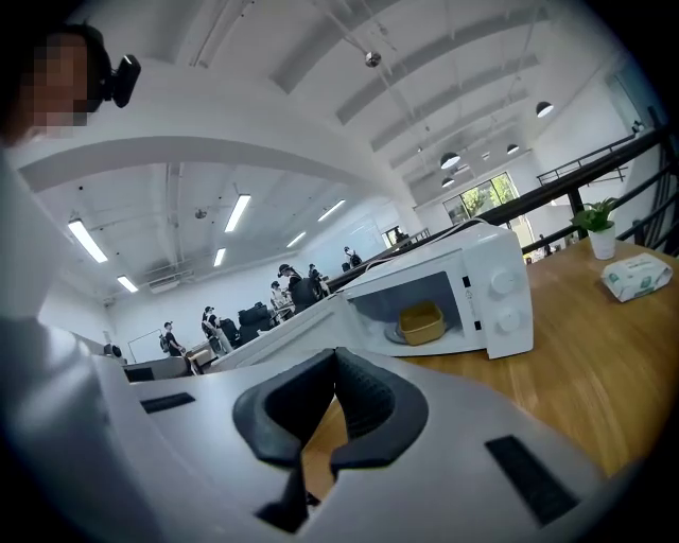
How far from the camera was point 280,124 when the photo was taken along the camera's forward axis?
48.86 inches

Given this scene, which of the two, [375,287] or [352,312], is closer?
[375,287]

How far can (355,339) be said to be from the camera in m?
0.461

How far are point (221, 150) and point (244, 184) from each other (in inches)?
103.98

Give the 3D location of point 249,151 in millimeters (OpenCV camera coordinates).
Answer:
(-669, -909, 976)

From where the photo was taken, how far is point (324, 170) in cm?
169.9

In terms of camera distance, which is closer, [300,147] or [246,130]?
[246,130]

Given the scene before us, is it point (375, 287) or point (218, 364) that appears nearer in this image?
point (218, 364)

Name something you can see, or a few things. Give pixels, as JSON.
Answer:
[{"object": "small yellow tub", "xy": [421, 322]}]

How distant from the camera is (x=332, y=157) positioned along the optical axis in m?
1.799

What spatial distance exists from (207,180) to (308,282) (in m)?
3.198

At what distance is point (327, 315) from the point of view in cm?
42.7

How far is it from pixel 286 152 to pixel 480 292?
1595mm

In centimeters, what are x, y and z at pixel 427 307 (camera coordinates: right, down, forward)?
(28.5, 11.9, 46.6)

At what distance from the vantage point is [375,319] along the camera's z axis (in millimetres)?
542

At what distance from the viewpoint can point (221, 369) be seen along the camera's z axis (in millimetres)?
241

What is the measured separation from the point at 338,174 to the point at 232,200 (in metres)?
2.831

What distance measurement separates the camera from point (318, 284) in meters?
0.867
